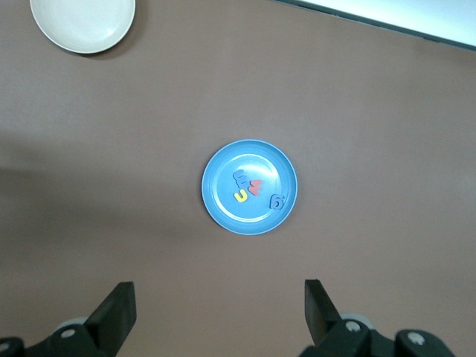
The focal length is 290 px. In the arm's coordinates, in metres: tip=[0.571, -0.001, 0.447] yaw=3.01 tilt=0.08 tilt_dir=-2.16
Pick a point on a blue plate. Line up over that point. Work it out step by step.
Blue plate: pixel (250, 180)
Going straight down, the gripper lands at: (225, 198)
Offset right in the picture ~ 0.054 m
Offset up in the picture ~ 0.036 m
Picture right, in the arm's axes = (cos(yaw), sin(yaw)) = (cos(3.01), sin(3.01)) = (-0.991, 0.131)
Picture up, in the arm's axes = (-sin(yaw), cos(yaw)) = (-0.131, -0.991)
Move = offset right * picture right + offset up * picture up = 0.054 * (-0.991, 0.131) + 0.036 * (-0.131, -0.991) = (-0.058, -0.029) m
Goal = tip + move = (0.571, -0.001) + (-0.058, -0.029) = (0.513, -0.030) m
Length of the move = sqrt((-0.058)**2 + (-0.029)**2) = 0.065 m
Lined up to begin with (within 0.02 m)? 0.065 >= 0.02, so no
